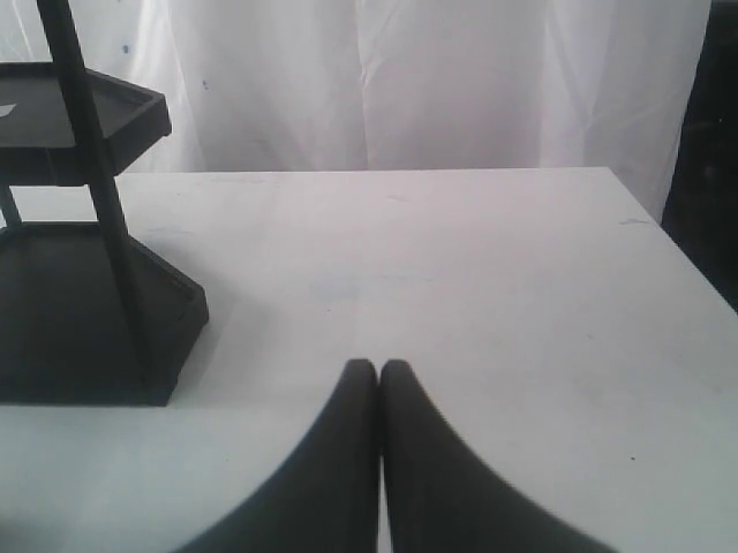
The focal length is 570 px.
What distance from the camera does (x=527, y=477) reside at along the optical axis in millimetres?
319

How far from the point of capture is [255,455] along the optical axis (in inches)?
13.17

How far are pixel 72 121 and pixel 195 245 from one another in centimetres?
29.5

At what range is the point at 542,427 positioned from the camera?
0.35m

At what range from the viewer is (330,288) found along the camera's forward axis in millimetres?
493

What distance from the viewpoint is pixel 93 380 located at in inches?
14.57

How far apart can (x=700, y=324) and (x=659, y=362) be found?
2.65 inches

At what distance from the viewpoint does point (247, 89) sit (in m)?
0.74

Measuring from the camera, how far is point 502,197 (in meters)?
0.66

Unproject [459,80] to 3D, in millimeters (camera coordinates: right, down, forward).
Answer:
(114, -214, 710)

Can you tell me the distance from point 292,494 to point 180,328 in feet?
1.17

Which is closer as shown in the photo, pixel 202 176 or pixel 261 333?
pixel 261 333

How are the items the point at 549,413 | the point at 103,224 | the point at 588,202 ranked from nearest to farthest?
the point at 103,224, the point at 549,413, the point at 588,202

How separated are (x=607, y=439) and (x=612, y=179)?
1.445ft

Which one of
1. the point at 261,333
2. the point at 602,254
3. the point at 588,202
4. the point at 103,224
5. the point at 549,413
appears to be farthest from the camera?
the point at 588,202

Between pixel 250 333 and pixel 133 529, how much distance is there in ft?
0.55

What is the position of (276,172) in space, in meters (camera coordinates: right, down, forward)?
(-0.119, -0.103, 0.741)

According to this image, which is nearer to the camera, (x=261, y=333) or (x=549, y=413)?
(x=549, y=413)

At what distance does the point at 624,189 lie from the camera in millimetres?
671

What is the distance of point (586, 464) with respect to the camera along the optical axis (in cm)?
32.5

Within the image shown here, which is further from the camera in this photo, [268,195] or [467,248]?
[268,195]

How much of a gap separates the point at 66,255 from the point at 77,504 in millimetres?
271

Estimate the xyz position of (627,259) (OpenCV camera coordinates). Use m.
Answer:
(0.240, 0.008, 0.529)
